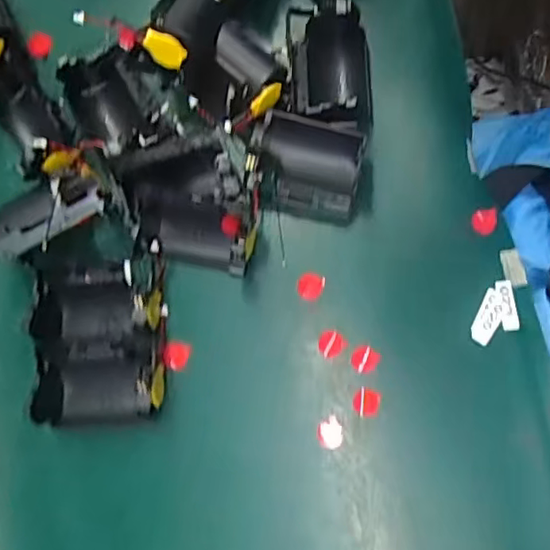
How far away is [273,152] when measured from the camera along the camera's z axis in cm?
38.6

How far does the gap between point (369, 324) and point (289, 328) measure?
0.169 ft

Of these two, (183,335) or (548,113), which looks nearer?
(183,335)

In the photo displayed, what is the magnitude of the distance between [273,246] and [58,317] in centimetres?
13.9

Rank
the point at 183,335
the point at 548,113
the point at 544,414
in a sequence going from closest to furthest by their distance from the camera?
the point at 544,414 → the point at 183,335 → the point at 548,113

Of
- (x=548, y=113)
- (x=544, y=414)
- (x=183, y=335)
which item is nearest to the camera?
(x=544, y=414)

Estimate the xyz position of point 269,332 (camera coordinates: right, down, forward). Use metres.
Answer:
(-0.003, 0.037, 0.393)

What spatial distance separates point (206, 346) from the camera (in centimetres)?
39.8

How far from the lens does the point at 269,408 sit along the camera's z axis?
0.389 meters

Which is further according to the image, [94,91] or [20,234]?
[94,91]

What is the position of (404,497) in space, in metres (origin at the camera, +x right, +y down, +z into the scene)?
(0.080, 0.136, 0.369)

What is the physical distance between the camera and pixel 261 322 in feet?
1.295

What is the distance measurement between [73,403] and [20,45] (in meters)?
0.242

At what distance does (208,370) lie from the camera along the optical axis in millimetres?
396

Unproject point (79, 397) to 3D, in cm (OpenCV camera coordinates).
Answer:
(-11.8, 7.4, 38.8)

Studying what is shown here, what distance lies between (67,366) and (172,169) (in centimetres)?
13.6

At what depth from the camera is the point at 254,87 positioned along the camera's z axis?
1.257 feet

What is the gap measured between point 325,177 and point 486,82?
832 millimetres

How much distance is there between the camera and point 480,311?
14.79 inches

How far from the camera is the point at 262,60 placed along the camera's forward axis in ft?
1.260

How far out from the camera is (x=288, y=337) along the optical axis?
392mm

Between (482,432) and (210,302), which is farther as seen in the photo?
(210,302)
